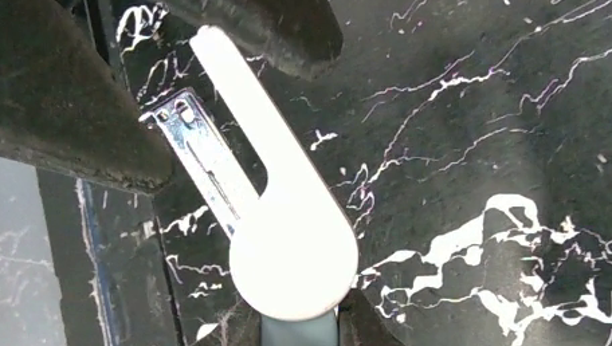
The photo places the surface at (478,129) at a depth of 23.0 centimetres.
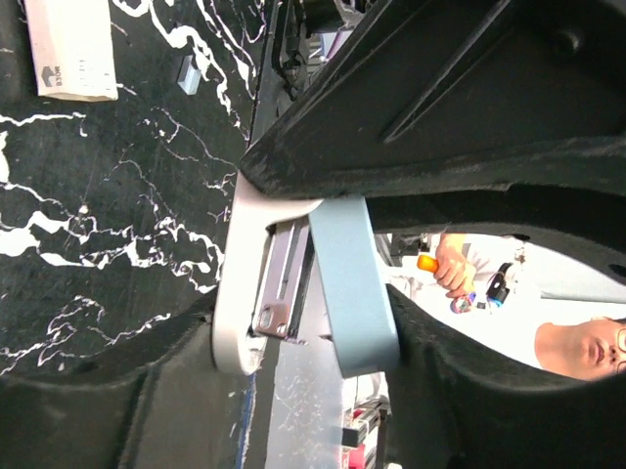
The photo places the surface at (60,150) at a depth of 18.4 centimetres.
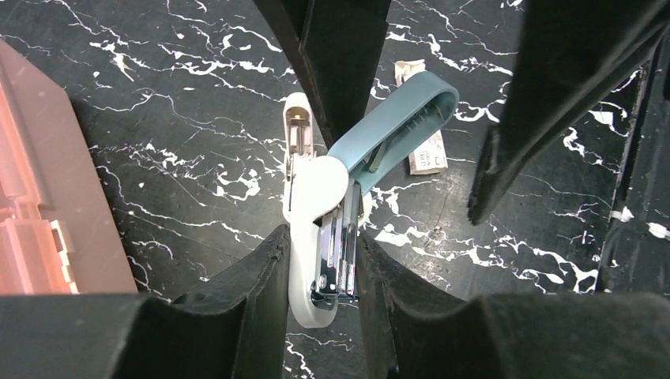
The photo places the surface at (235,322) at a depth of 6.5 centimetres.
